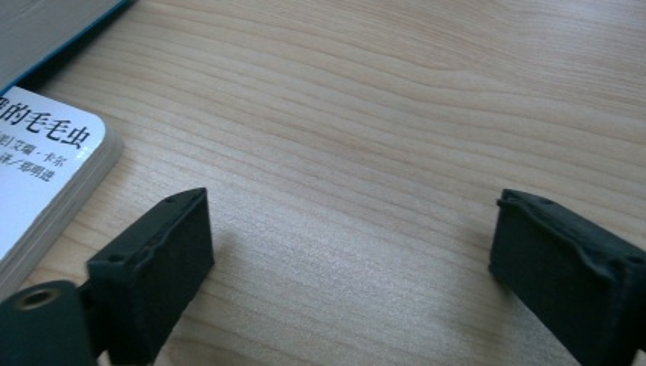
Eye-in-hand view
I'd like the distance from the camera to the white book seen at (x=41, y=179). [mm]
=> Somewhere near 100 mm.
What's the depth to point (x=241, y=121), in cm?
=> I'd say 12.3 cm.
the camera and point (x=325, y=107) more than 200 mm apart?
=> No.
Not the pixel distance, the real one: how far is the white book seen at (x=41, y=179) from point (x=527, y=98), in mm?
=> Somewhere around 170 mm.
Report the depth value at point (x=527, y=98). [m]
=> It's about 0.127 m away.
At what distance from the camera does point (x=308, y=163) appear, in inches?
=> Depth: 4.5 in.
